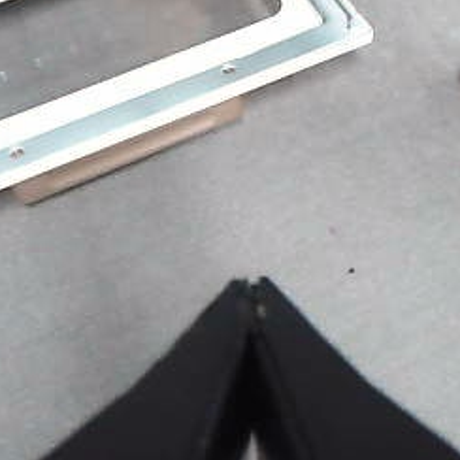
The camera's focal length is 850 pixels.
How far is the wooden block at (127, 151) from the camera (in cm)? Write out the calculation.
Real size ≈ 13.9 cm
Endpoints: (18, 196), (242, 106)
Size in pixels = √((242 - 18)² + (196 - 106)²) = 241 px
Distance = focal length × real size / size in pixels = 850 × 13.9 / 241 = 49.0 cm
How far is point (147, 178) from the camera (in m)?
0.486
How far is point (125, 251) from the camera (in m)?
0.460
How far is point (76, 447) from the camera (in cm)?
8.3
